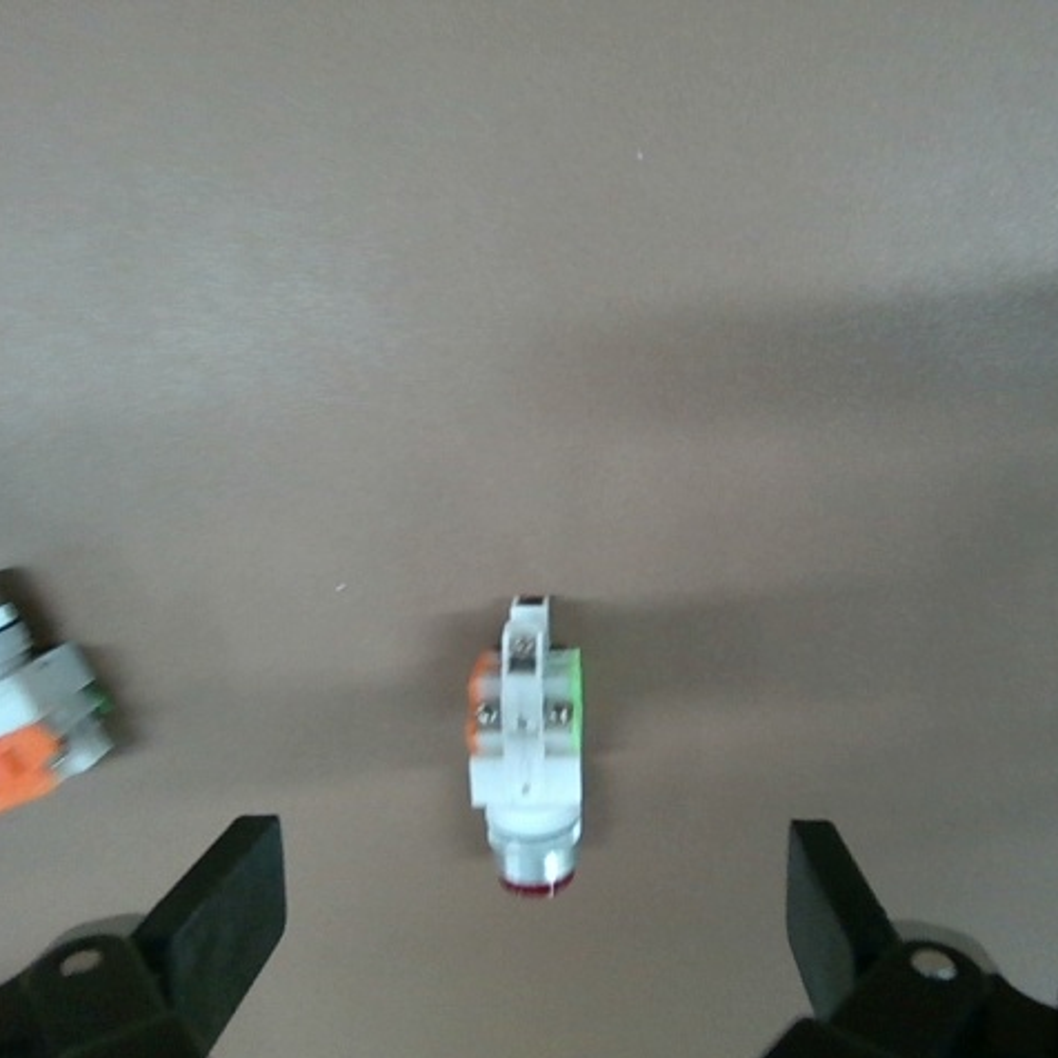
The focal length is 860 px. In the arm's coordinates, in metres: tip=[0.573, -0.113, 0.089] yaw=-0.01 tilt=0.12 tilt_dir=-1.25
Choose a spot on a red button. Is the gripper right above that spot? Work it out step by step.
Red button: pixel (527, 750)
Going straight down, the gripper lands at: (541, 731)
Error right in the image: about -0.004 m
Error up in the image: about -0.005 m
Image right, in the arm's axes = (cos(yaw), sin(yaw)) = (cos(-0.01), sin(-0.01)) = (1.000, -0.010)
Image up, in the arm's axes = (-sin(yaw), cos(yaw)) = (0.010, 1.000)
Move = error right * image right + error up * image up = -0.004 * (1.000, -0.010) + (-0.005) * (0.010, 1.000) = (-0.004, -0.005) m
Goal = tip + move = (0.573, -0.113) + (-0.004, -0.005) = (0.569, -0.118) m
Distance to move = sqrt((-0.004)^2 + (-0.005)^2) = 0.006 m
Lined up (within 0.02 m)? 0.006 < 0.02, so yes
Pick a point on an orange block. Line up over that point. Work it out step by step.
Orange block: pixel (3, 767)
Going straight down, the gripper lands at: (541, 731)
Error right in the image: about -0.149 m
Error up in the image: about -0.011 m
Image right, in the arm's axes = (cos(yaw), sin(yaw)) = (cos(-0.01), sin(-0.01)) = (1.000, -0.010)
Image up, in the arm's axes = (-sin(yaw), cos(yaw)) = (0.010, 1.000)
Move = error right * image right + error up * image up = -0.149 * (1.000, -0.010) + (-0.011) * (0.010, 1.000) = (-0.149, -0.010) m
Goal = tip + move = (0.573, -0.113) + (-0.149, -0.010) = (0.424, -0.123) m
Distance to move = sqrt((-0.149)^2 + (-0.010)^2) = 0.149 m
Lined up before the move (within 0.02 m)? 0.149 >= 0.02, so no
